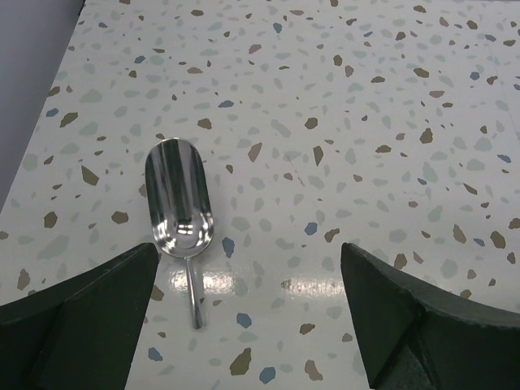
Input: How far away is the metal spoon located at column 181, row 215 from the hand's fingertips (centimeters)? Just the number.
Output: 16.1
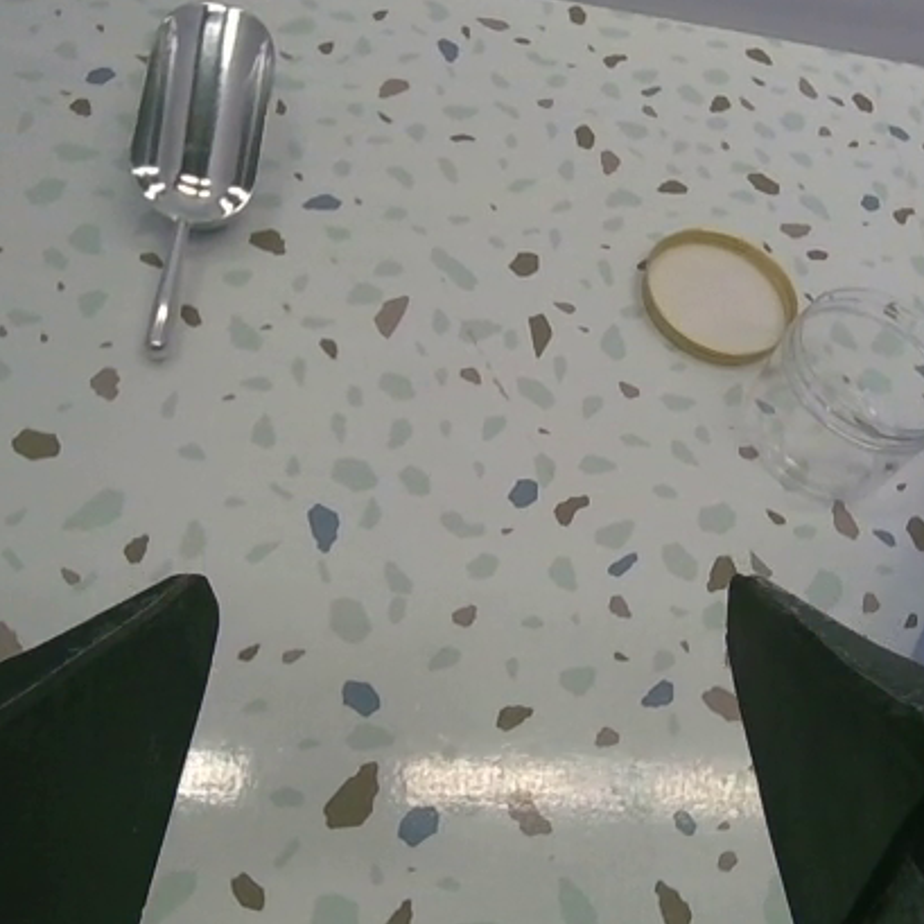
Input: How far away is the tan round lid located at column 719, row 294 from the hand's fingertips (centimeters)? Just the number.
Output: 36.7
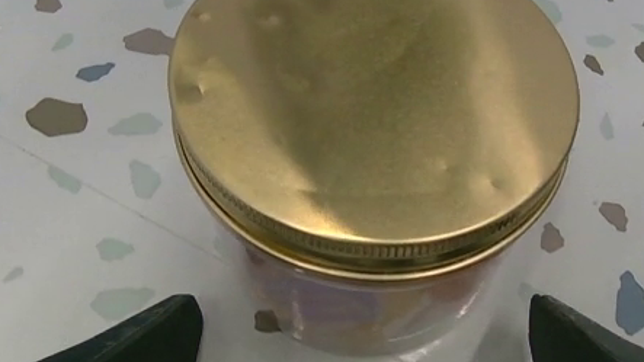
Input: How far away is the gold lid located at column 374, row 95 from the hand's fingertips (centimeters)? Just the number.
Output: 6.2
